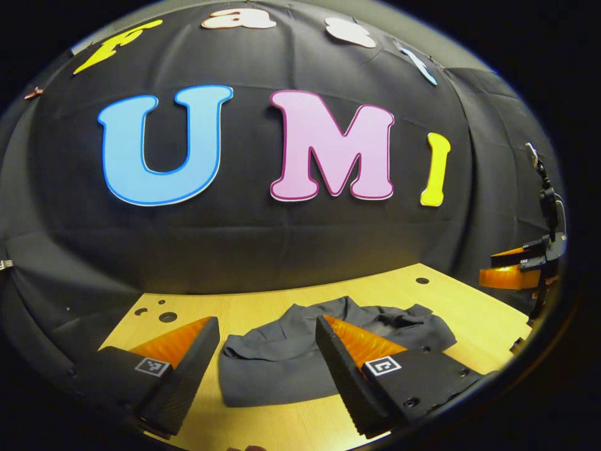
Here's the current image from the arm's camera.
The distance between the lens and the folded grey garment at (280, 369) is 27.2 cm.
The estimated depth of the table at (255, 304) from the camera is 51.3 cm.
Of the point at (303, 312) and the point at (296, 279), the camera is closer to the point at (303, 312).
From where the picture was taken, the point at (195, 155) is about 35.0 cm away.
